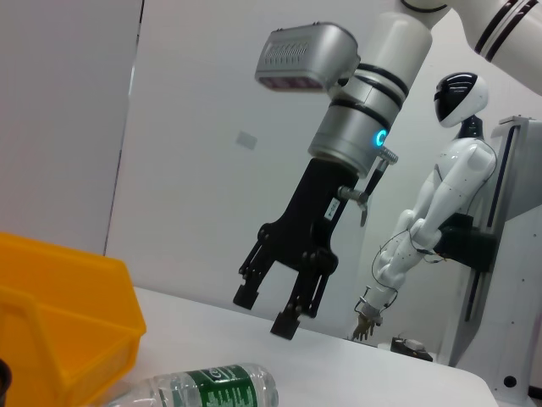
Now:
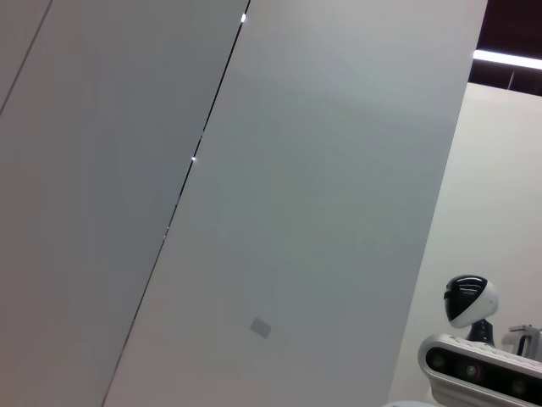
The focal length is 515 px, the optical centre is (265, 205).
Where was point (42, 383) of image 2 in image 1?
[41, 213]
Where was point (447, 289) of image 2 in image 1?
[437, 90]
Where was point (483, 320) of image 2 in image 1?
[472, 116]
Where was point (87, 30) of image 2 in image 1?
out of view
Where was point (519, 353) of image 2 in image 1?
[508, 143]
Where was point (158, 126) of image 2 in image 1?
out of view
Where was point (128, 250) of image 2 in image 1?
[96, 77]
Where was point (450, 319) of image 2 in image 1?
[440, 119]
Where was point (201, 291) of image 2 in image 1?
[182, 112]
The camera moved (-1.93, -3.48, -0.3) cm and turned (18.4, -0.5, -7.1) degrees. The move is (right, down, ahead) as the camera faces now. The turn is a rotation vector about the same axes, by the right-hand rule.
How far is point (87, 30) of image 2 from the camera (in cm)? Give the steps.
Same point in image 1: out of view, so can't triangulate
Estimated depth ≈ 56.3 cm
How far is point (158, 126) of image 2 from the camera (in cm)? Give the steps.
Same point in image 1: out of view, so can't triangulate
Estimated depth ≈ 75.4 cm
